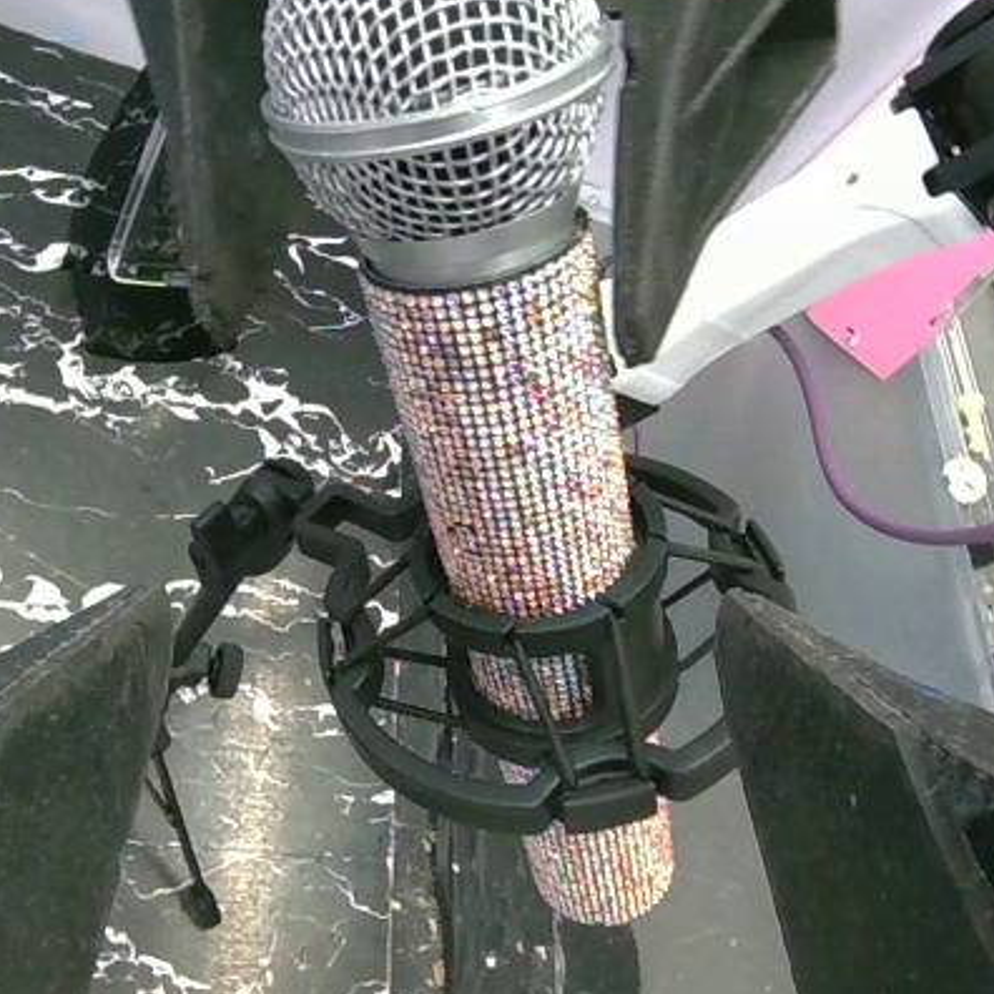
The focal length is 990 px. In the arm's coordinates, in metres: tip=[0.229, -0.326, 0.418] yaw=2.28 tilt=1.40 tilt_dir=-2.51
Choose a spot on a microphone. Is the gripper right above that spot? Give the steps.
Microphone: pixel (435, 26)
Where the gripper would land: (336, 700)
Offset right in the picture ≈ -0.027 m, after correcting for the viewing angle (in raw pixels, the point is right of the landing spot)
Offset up in the picture ≈ 0.051 m
Picture right, in the arm's axes = (cos(yaw), sin(yaw)) = (cos(2.28), sin(2.28)) = (-0.651, 0.759)
Picture up, in the arm's axes = (-sin(yaw), cos(yaw)) = (-0.759, -0.651)
Move = offset right * picture right + offset up * picture up = -0.027 * (-0.651, 0.759) + 0.051 * (-0.759, -0.651) = (-0.021, -0.054) m
Goal = tip + move = (0.229, -0.326) + (-0.021, -0.054) = (0.208, -0.380) m
Distance to move = sqrt((-0.021)^2 + (-0.054)^2) = 0.058 m
Lined up (within 0.02 m)? 0.058 >= 0.02, so no
